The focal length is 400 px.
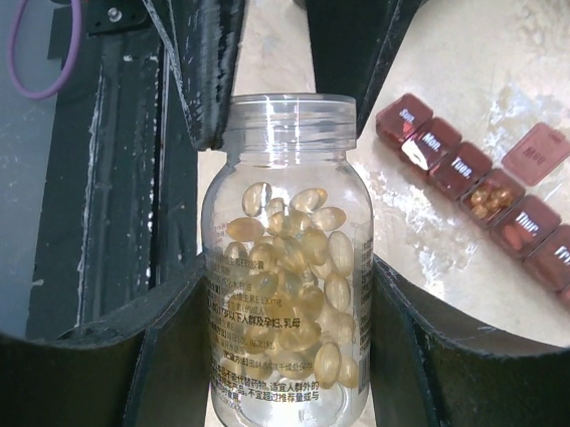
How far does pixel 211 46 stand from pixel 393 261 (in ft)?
0.79

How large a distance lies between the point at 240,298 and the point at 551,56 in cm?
34.0

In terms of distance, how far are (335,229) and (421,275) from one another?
0.686 feet

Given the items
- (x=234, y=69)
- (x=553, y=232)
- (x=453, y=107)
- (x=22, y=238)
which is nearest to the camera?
(x=234, y=69)

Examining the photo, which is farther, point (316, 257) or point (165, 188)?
point (165, 188)

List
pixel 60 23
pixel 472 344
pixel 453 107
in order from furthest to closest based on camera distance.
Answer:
pixel 60 23 > pixel 453 107 > pixel 472 344

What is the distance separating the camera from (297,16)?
372 millimetres

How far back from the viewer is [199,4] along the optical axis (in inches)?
3.23

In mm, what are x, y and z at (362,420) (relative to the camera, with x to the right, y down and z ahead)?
(53, 143, 271)

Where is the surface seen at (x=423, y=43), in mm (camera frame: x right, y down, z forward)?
(120, -147, 336)

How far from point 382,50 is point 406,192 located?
0.21m

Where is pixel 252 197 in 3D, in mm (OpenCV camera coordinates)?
(-8, -4, 99)

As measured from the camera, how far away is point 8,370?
1.59 inches

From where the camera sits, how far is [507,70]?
31.3 cm

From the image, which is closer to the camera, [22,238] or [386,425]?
[386,425]

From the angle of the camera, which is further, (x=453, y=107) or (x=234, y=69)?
(x=453, y=107)

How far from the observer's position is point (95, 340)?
6.6 centimetres

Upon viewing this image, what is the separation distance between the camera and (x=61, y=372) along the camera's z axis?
0.157 ft

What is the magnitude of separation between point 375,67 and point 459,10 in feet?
0.96

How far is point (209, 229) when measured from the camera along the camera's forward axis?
10.7 cm

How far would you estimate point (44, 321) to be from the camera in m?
0.34

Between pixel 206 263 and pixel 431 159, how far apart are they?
0.732 ft

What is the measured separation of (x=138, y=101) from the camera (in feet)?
1.25
